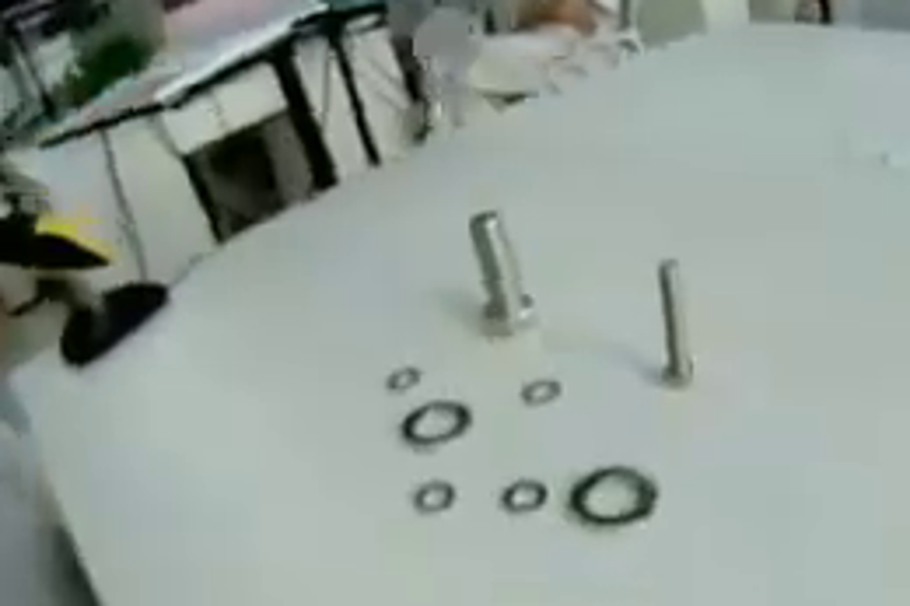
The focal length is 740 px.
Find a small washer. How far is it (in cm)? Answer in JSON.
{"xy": [617, 478], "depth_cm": 28.9}
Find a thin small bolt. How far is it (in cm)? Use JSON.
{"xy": [673, 271], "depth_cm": 30.2}
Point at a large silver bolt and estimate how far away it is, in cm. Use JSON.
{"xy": [509, 306], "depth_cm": 40.3}
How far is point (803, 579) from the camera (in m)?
0.217
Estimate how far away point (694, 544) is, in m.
0.247
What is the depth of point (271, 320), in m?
0.523
